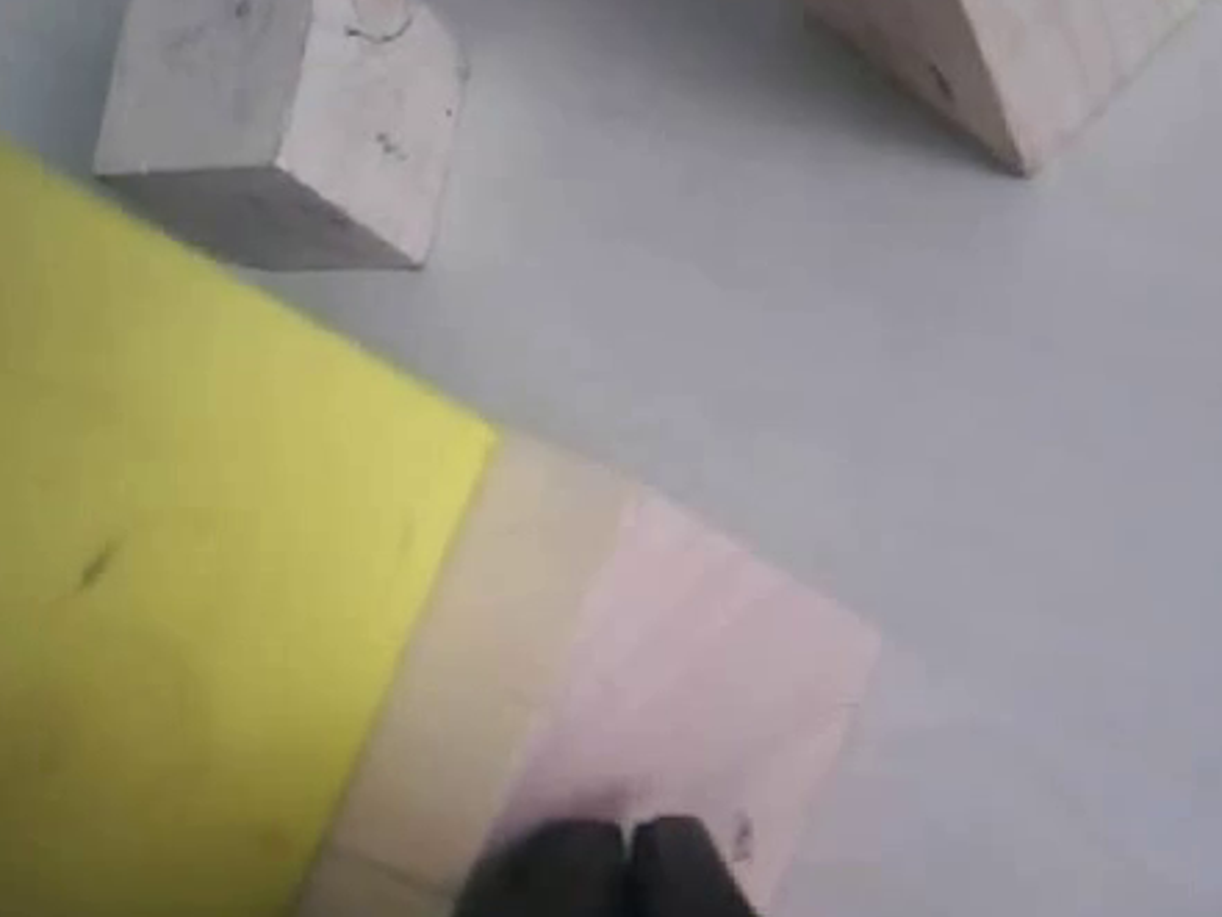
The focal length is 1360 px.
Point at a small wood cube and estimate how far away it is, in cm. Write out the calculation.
Position in the image: (286, 84)
Endpoints: (118, 61), (452, 128)
Span in the image = √((452 - 118)² + (128 - 61)²) = 341 px
Actual span ≈ 5.4 cm
Distance from the camera = focal length × actual span / span in the image = 1360 × 5.4 / 341 = 21.5 cm
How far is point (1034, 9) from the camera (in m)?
0.162
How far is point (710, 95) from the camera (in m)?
0.217
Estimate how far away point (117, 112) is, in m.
0.219
